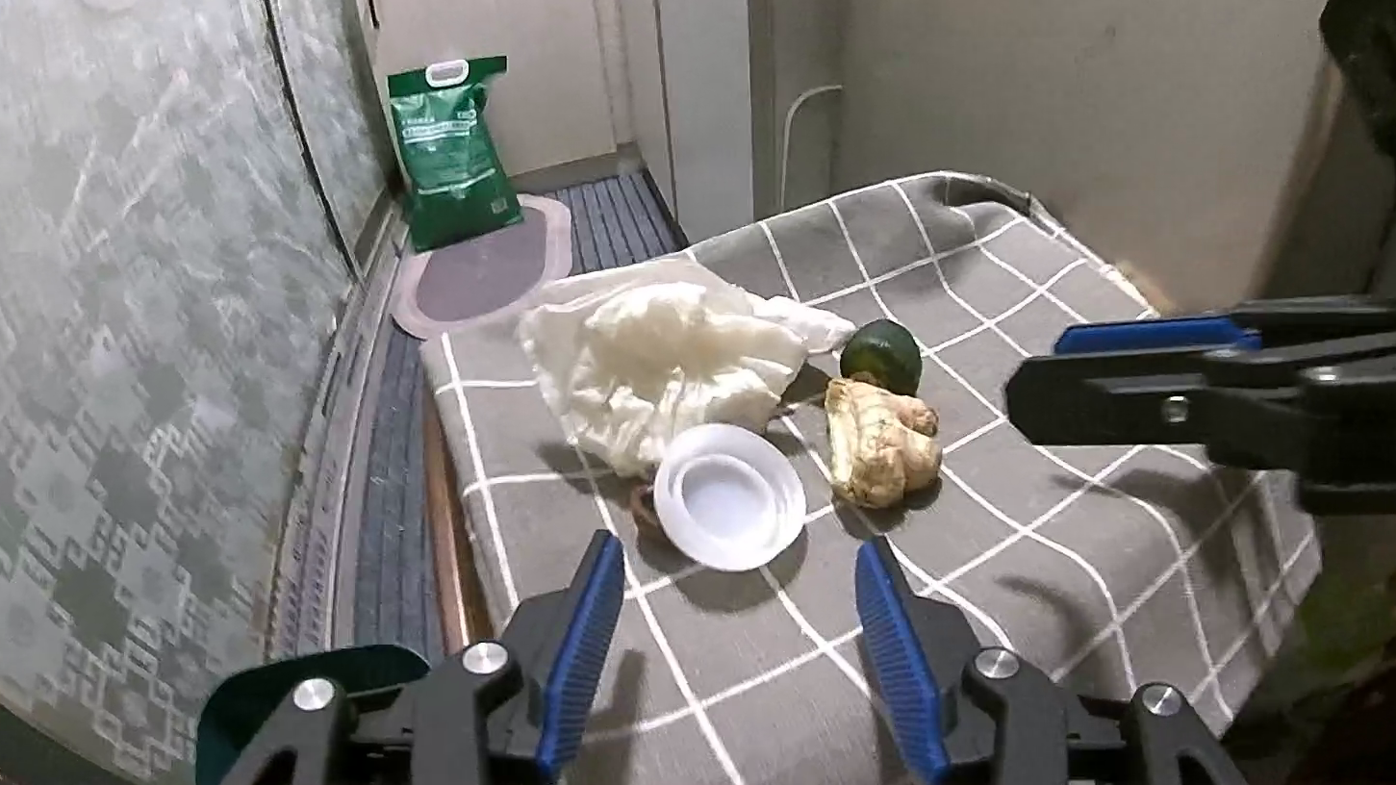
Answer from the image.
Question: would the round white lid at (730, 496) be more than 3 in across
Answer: No.

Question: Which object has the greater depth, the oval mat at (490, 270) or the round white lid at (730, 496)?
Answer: The oval mat.

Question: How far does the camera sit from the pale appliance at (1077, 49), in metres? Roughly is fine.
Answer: 0.22 m.

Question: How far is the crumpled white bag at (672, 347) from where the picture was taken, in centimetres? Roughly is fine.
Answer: 17 cm.

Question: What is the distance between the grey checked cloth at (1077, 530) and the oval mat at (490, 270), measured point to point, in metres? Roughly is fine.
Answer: 1.17 m.

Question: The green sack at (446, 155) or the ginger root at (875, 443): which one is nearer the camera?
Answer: The ginger root.

